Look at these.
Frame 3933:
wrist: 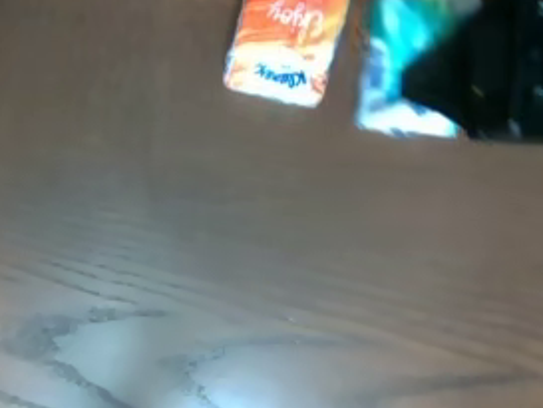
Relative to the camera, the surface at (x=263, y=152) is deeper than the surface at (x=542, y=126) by 4.0 inches.
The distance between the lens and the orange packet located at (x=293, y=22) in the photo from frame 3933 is 13.5 inches.
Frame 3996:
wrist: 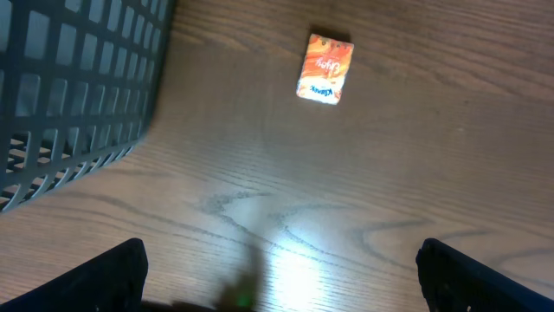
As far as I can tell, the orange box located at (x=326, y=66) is 13.2 inches from the camera.
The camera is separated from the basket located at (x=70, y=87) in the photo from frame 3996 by 7.8 inches.
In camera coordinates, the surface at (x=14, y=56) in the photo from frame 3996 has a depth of 5.8 inches.
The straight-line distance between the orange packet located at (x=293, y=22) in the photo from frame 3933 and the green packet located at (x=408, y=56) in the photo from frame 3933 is 2.5 inches.
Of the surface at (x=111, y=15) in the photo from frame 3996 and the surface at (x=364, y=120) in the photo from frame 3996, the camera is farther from the surface at (x=364, y=120) in the photo from frame 3996.
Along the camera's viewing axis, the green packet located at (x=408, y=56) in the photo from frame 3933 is 13.8 inches out.
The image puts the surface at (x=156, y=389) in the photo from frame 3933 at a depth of 15.3 inches.
